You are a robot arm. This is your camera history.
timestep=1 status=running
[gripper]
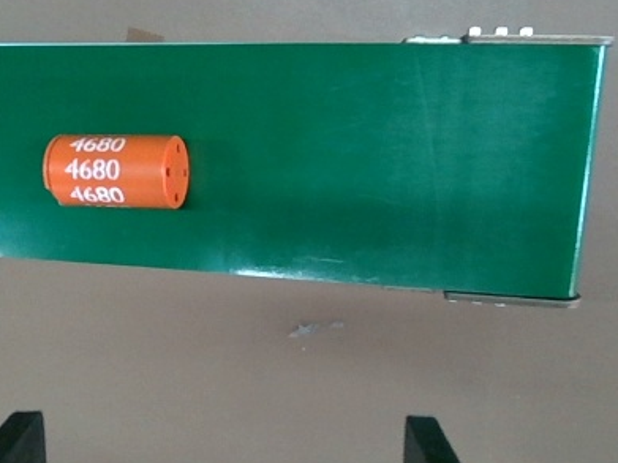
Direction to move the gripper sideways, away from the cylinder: right.
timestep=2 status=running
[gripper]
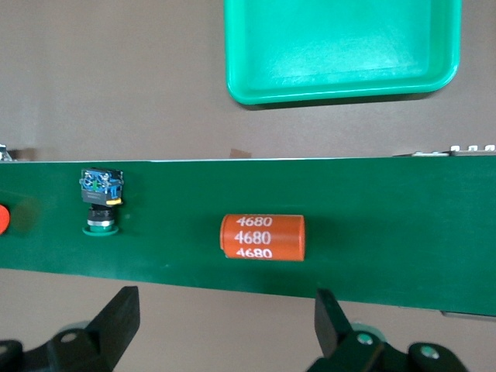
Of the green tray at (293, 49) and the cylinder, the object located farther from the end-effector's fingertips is the green tray.
